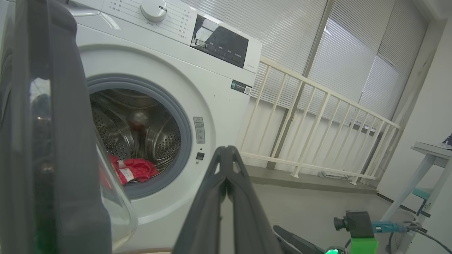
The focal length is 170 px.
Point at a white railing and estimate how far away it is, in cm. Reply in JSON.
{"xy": [344, 161], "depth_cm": 192.7}
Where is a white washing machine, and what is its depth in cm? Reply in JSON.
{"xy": [170, 68], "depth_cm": 39.5}
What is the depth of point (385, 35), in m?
1.737
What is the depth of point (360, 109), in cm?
174.6
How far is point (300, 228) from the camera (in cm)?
117.3
